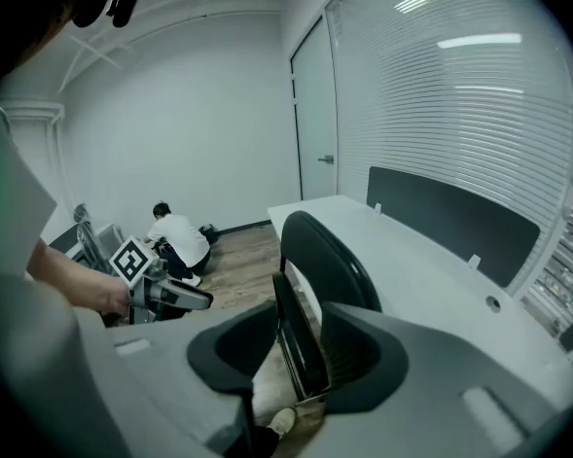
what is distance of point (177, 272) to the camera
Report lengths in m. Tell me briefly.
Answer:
1.34 meters, roughly.
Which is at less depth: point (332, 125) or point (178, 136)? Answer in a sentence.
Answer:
It's point (332, 125).
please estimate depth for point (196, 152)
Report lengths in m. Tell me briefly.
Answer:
1.66 meters or so.
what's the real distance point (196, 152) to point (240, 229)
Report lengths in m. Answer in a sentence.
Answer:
I'd say 1.27 meters.
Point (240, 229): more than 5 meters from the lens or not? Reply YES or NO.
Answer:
NO
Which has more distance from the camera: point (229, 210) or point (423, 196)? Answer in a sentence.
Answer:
I'd go with point (229, 210).
